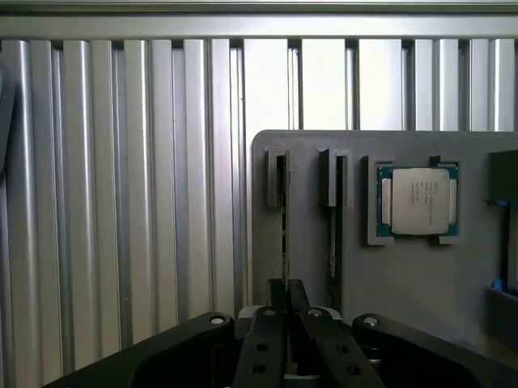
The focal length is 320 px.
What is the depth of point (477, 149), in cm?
21.4
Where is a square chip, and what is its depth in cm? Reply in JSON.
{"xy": [418, 197], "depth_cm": 19.8}
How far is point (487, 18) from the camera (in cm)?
22.4
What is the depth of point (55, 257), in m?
0.21
